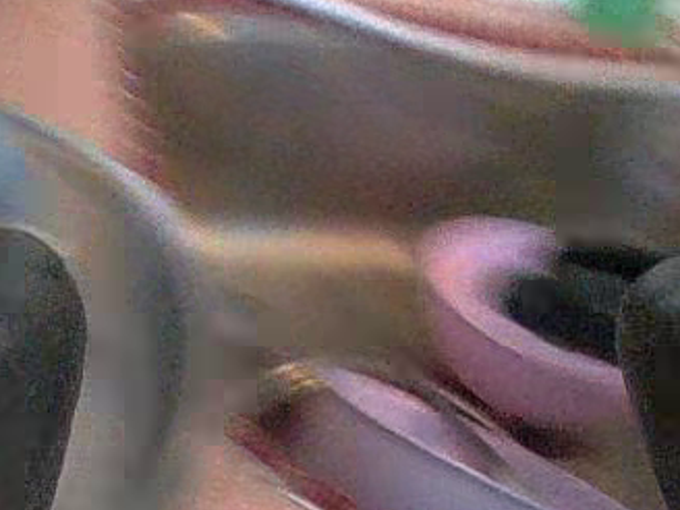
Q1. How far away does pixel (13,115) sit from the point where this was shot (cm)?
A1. Approximately 20.4 cm.

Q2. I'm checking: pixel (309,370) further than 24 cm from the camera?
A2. Yes.

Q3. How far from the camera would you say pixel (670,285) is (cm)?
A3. Looks like 9.5 cm.

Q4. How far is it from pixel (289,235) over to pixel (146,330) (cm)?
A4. 30.9 cm or so.

